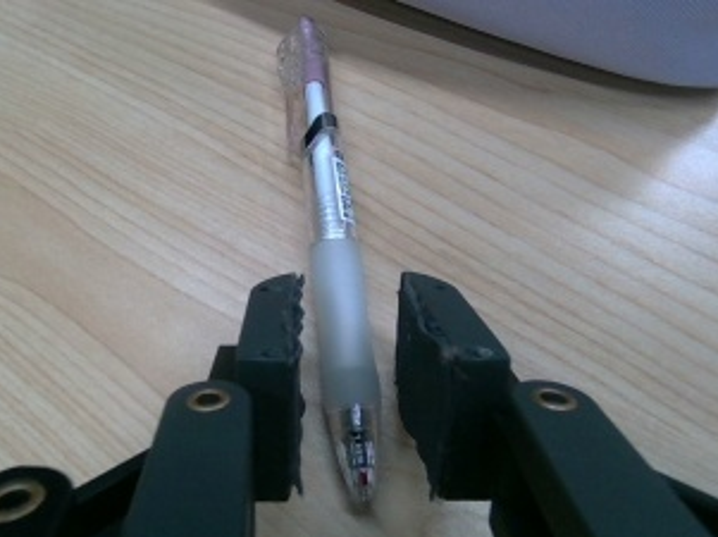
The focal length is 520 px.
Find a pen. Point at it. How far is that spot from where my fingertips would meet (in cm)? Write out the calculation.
Where the fingertips would meet: pixel (347, 316), depth ~ 11.2 cm
Pen: pixel (347, 373), depth ~ 10.1 cm
Ahead = object depth - fingertip depth = 10.1 - 11.2 = -1.1 cm
Right of the fingertips ~ -0.1 cm
Down from the fingertips ~ 1.0 cm
Straight-line distance = sqrt(ahead**2 + right**2 + down**2) = sqrt((-1.1)**2 + (-0.1)**2 + 1.0**2) = 1.5 cm
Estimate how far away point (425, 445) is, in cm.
8.2
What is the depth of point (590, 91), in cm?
15.8
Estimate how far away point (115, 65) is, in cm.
17.1
